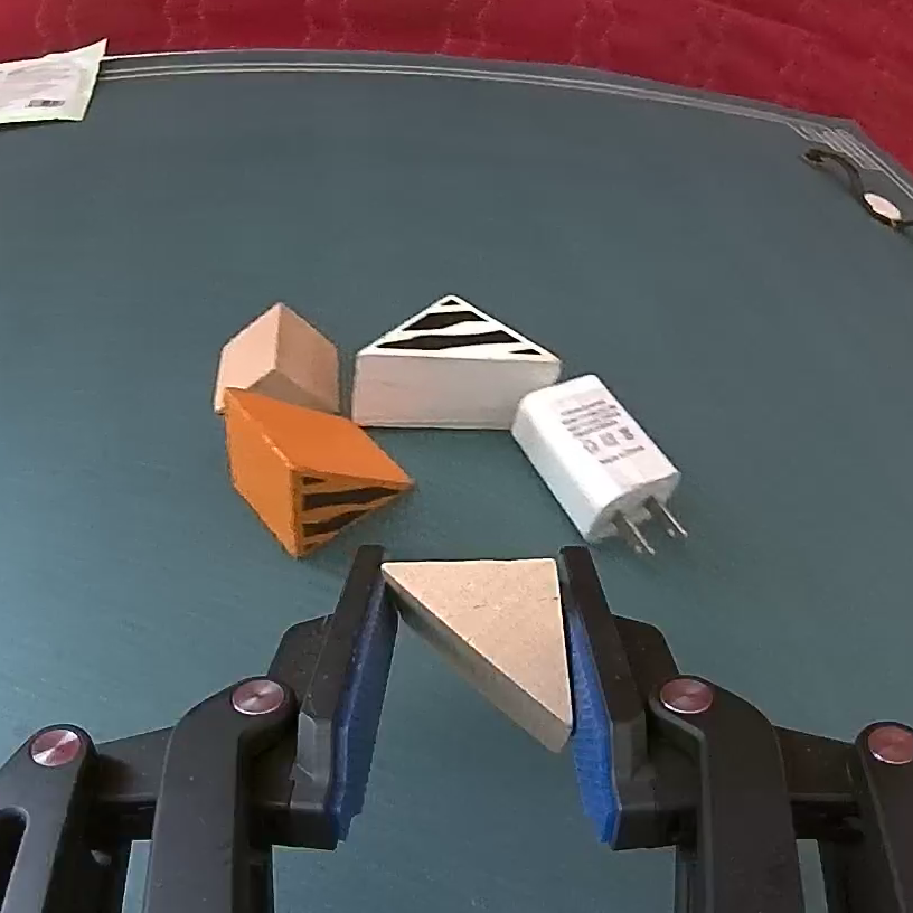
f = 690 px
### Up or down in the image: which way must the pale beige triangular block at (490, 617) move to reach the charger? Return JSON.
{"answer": "up"}

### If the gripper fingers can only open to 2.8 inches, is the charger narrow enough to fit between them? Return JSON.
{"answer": true}

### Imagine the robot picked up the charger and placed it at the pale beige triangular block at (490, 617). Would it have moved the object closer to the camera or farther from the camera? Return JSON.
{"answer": "closer"}

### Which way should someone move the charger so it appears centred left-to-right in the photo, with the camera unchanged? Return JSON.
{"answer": "left"}

